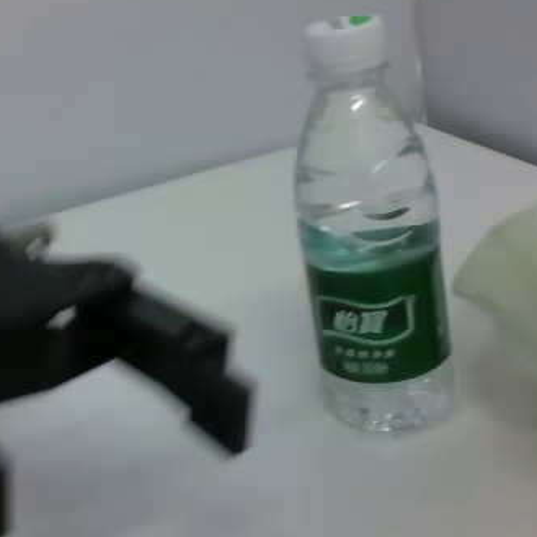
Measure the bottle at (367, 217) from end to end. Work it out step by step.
Real size: about 17.9 cm
Edge pixels: (350, 16), (387, 431)
Apparent size = sqrt((387 - 350)^2 + (431 - 16)^2) = 417 px
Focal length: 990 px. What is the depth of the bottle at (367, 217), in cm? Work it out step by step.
Distance from the camera = focal length * real size / apparent size = 990 * 17.9 / 417 = 42.5 cm
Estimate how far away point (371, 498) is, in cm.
40.0
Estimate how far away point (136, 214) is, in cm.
76.5
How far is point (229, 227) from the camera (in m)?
0.706
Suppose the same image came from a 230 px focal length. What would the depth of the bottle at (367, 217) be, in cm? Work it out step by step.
Distance from the camera = focal length * real size / apparent size = 230 * 17.9 / 417 = 9.9 cm
